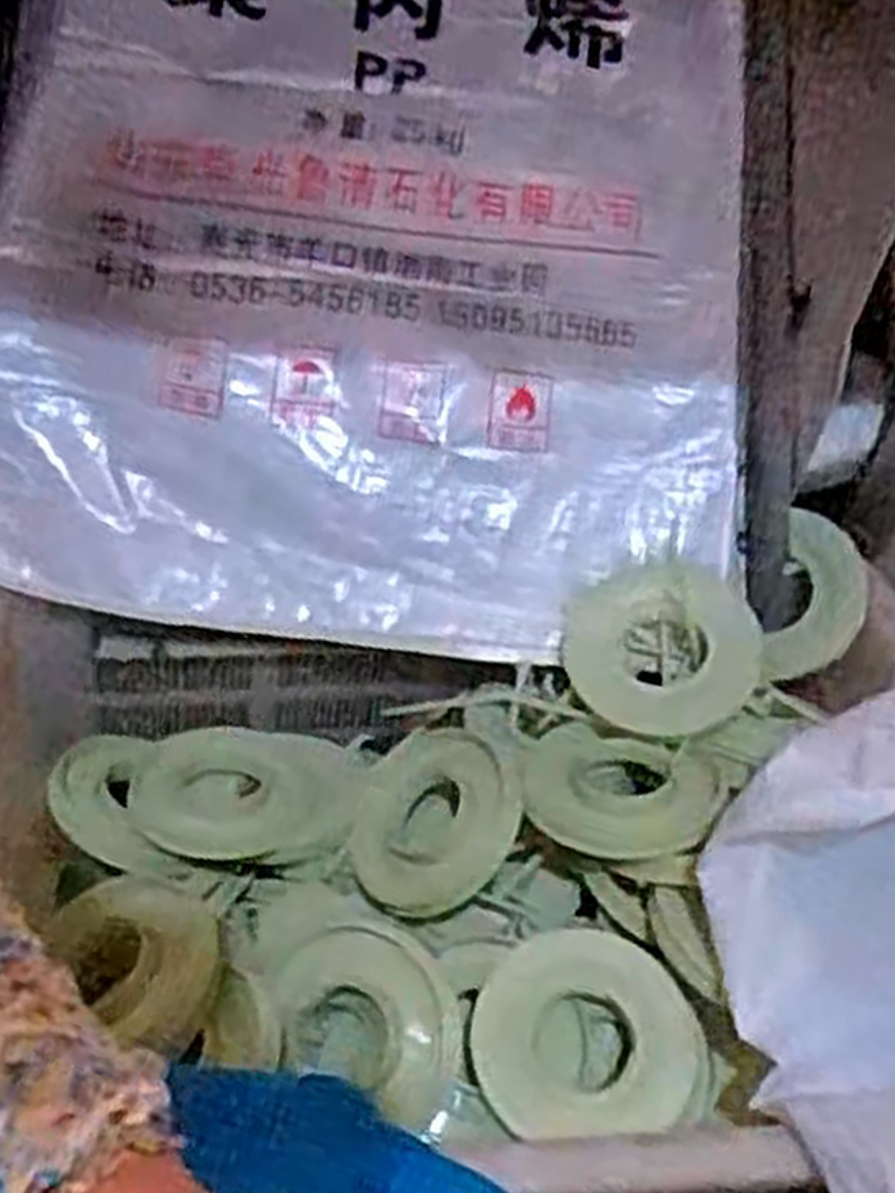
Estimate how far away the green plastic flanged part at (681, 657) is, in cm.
90.0
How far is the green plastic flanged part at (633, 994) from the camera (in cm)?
79.9
